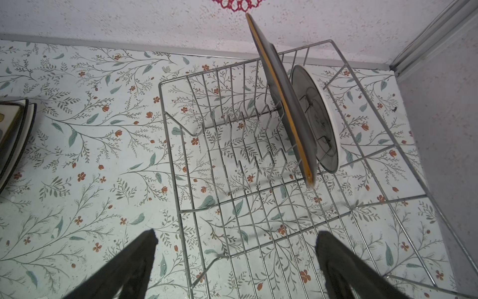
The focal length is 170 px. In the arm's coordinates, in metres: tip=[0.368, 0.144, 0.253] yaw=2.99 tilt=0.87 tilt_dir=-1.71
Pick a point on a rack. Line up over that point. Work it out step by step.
Rack: at (259, 183)
Where the gripper would land: (238, 227)
Error right in the image ≈ 0.045 m
Error up in the image ≈ 0.077 m
Image right, in the arm's axes = (cos(yaw), sin(yaw)) = (cos(2.99), sin(2.99)) = (-0.989, 0.151)
Image up, in the arm's axes = (-sin(yaw), cos(yaw)) = (-0.151, -0.989)
Move = error right × image right + error up × image up = 0.045 × (-0.989, 0.151) + 0.077 × (-0.151, -0.989) = (-0.056, -0.069) m
New position = tip + move = (0.368, 0.144) + (-0.056, -0.069) = (0.312, 0.075) m
Length of the move = √((-0.056)² + (-0.069)²) = 0.089 m
Lined up to begin with (within 0.02 m)? 0.089 ≥ 0.02, so no
